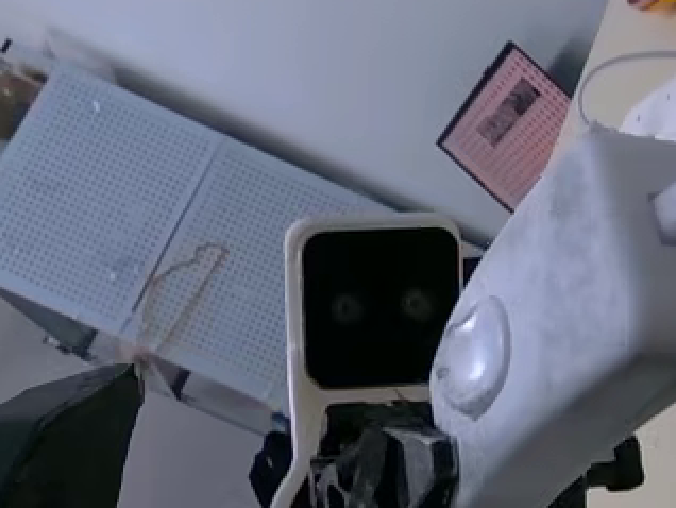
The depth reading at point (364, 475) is 0.151 m.
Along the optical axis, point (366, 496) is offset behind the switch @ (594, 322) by 0.072 m.
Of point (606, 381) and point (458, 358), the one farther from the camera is point (458, 358).
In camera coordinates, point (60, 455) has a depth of 0.076 m.
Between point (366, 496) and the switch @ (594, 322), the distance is 0.084 m.
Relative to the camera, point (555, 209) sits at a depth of 0.087 m.
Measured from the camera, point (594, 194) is 0.081 m away.
